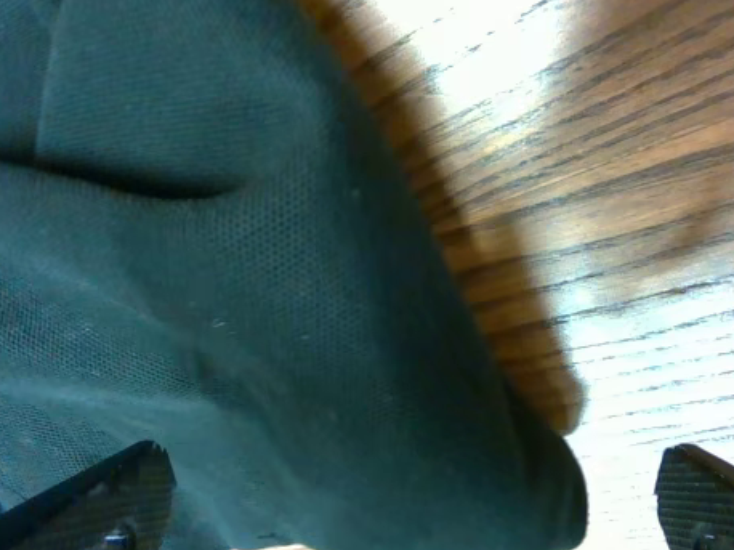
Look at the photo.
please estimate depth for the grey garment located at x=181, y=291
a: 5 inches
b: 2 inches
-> a: 5 inches
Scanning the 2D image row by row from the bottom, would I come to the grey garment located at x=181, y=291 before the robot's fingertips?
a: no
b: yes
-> a: no
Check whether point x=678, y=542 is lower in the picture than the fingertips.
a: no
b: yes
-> b: yes
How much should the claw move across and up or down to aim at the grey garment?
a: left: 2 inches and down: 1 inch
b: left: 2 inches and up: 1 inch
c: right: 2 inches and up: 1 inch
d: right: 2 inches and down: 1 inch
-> b: left: 2 inches and up: 1 inch
